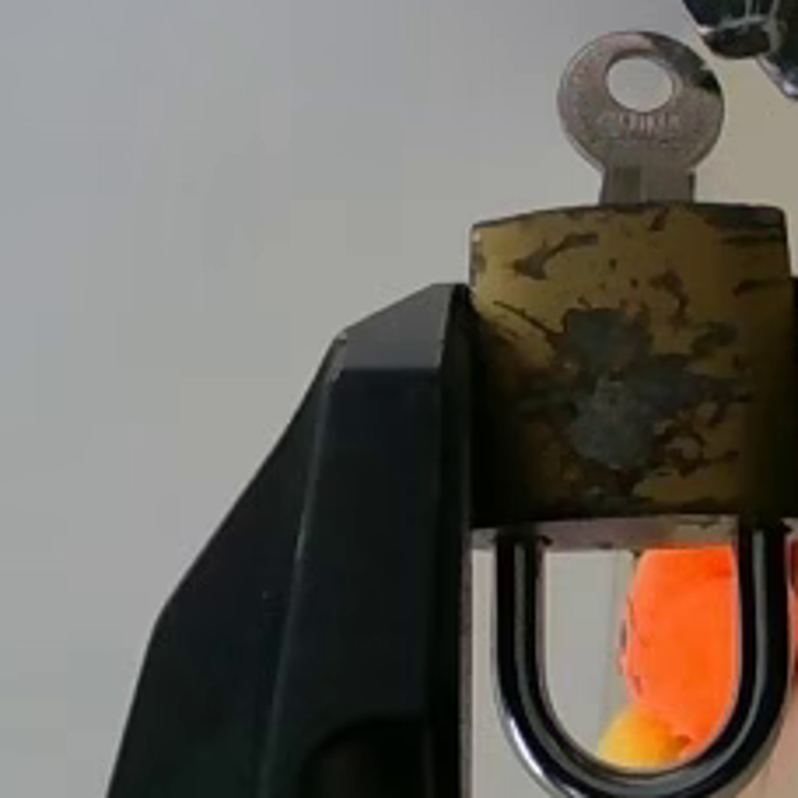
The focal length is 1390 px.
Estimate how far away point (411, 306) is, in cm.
9.4
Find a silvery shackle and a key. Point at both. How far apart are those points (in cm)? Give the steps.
Silvery shackle: at (638, 691), depth ~ 44.1 cm
Key: at (645, 117), depth ~ 10.0 cm
Offset across the image ~ 15.2 cm
Depth offset = 44.1 - 10.0 = 34.1 cm
Straight-line distance = sqrt(offset across the image**2 + depth offset**2) = sqrt(15.2**2 + 34.1**2) = 37.3 cm
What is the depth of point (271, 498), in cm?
7.5
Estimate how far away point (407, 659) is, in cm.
6.2
